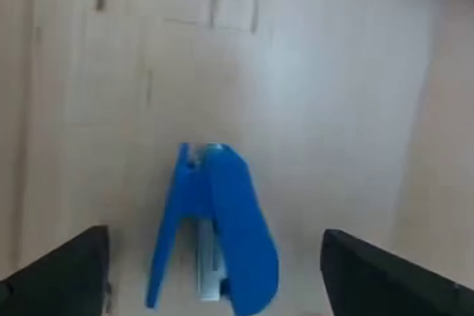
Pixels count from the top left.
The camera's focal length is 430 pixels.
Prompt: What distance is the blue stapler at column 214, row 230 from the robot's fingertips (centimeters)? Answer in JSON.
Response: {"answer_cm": 1.2}

